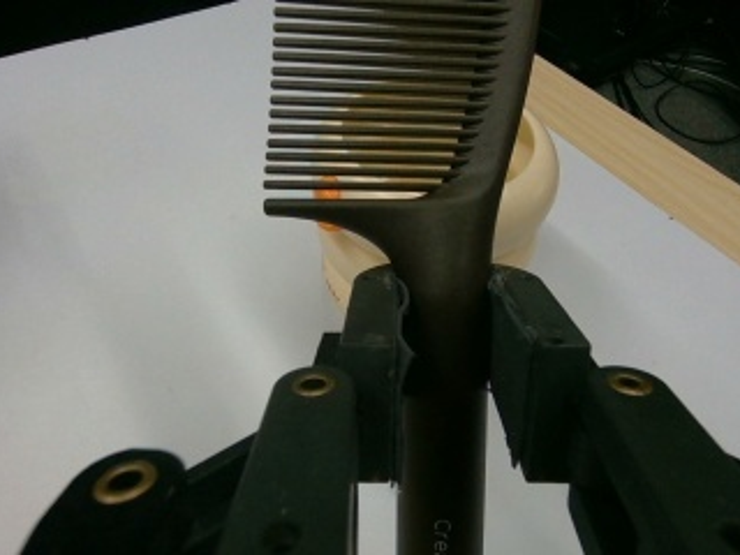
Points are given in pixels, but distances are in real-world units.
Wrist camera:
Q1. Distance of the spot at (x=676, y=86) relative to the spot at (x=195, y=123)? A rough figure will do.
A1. Around 166 cm.

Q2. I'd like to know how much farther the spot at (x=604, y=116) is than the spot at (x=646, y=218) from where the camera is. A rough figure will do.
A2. Estimated 10 cm.

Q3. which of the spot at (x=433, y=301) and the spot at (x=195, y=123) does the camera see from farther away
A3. The farther one is the spot at (x=195, y=123).

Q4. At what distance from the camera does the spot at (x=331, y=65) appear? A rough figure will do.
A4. Looks like 10 cm.

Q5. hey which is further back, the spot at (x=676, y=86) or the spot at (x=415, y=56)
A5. The spot at (x=676, y=86), I'd say.

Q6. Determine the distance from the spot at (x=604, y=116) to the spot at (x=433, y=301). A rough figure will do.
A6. Roughly 38 cm.

